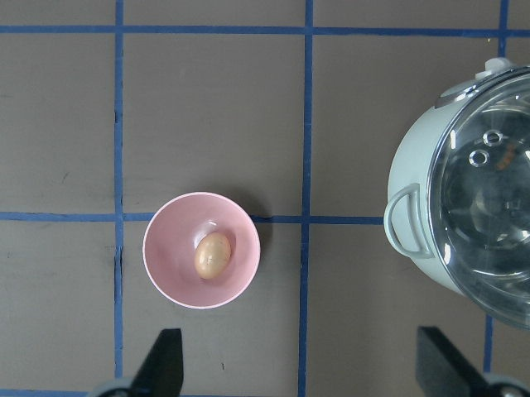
sideways offset of the egg from fingertips - 3.0 inches left
the egg depth (from camera) - 17.8 inches
